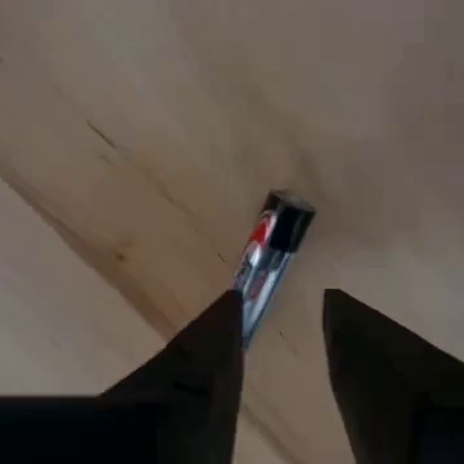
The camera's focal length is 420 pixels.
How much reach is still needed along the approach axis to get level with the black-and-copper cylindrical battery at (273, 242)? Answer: 0.4 inches.
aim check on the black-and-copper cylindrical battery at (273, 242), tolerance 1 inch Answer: Yes.
